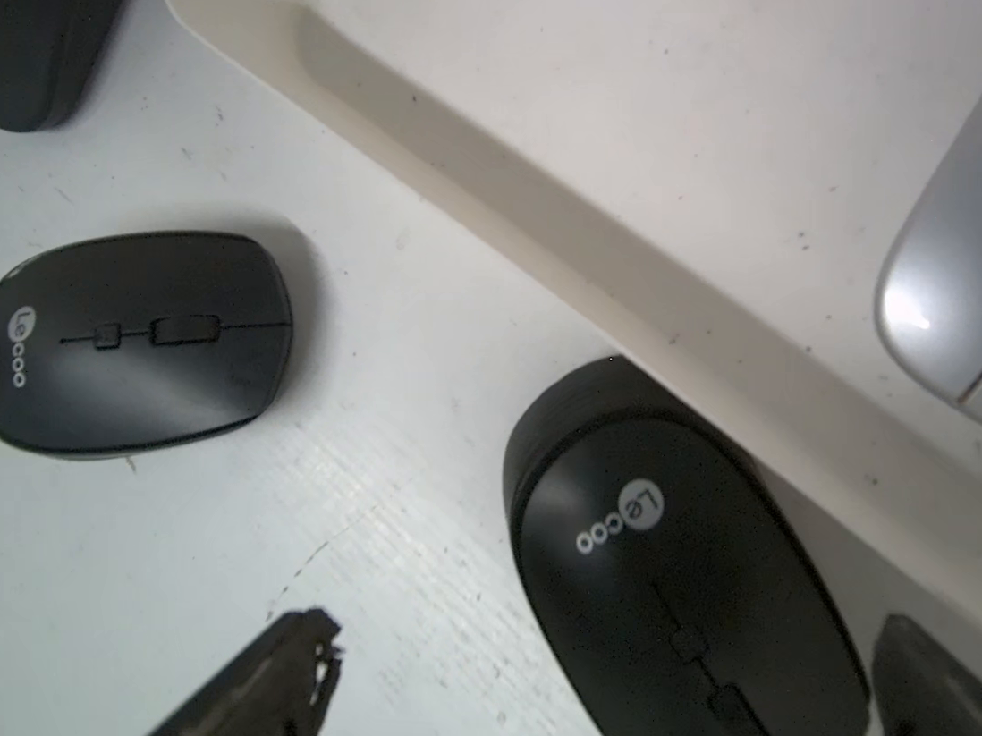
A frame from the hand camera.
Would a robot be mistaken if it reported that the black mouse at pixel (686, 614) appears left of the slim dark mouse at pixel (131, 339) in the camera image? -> yes
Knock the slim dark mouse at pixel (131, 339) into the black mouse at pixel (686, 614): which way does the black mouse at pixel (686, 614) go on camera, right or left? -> right
